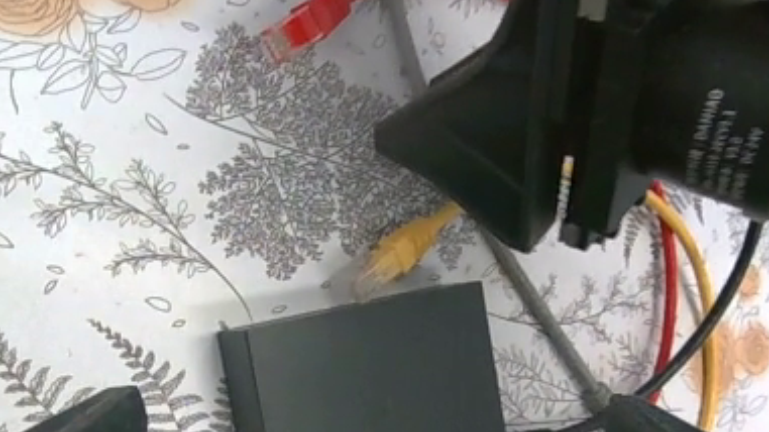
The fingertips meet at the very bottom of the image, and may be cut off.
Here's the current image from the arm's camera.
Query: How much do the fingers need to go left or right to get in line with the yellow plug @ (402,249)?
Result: right 0.9 centimetres
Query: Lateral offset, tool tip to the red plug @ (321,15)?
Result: left 2.1 centimetres
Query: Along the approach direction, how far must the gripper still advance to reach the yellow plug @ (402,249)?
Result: 13.0 centimetres
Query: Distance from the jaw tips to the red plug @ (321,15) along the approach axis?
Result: 18.4 centimetres
